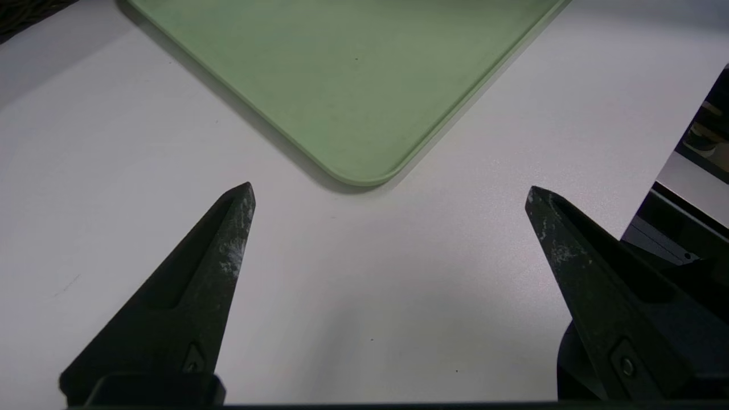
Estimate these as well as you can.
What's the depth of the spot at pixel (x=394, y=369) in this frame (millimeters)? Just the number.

207

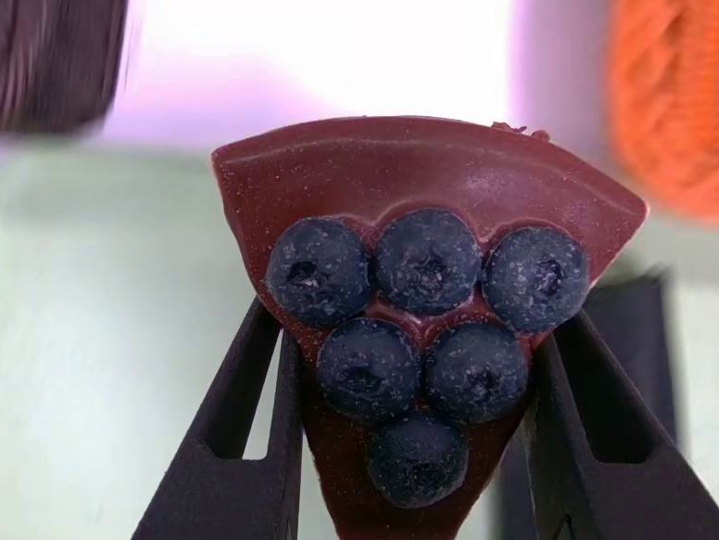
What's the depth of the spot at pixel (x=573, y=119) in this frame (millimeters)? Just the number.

288

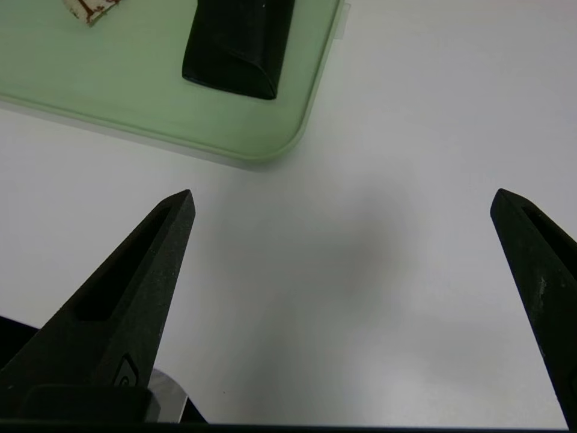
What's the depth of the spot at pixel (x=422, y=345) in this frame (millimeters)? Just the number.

231

